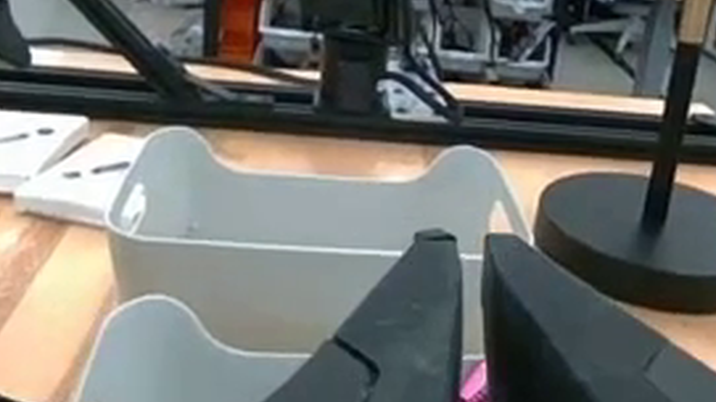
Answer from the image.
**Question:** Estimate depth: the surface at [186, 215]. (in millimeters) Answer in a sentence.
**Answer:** The camera sees the surface at [186, 215] at a depth of 487 mm.

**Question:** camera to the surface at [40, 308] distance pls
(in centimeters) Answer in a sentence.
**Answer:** The estimated depth of the surface at [40, 308] from the camera is 46 cm.

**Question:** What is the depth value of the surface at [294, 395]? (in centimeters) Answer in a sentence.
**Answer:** Looking through the camera, the surface at [294, 395] is about 7 cm away.

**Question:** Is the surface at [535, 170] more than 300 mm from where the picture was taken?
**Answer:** Yes.

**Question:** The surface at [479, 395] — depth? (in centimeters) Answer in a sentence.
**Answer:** Relative to the camera, the surface at [479, 395] sits at a depth of 34 cm.

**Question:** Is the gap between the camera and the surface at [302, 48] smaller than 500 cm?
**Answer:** Yes.

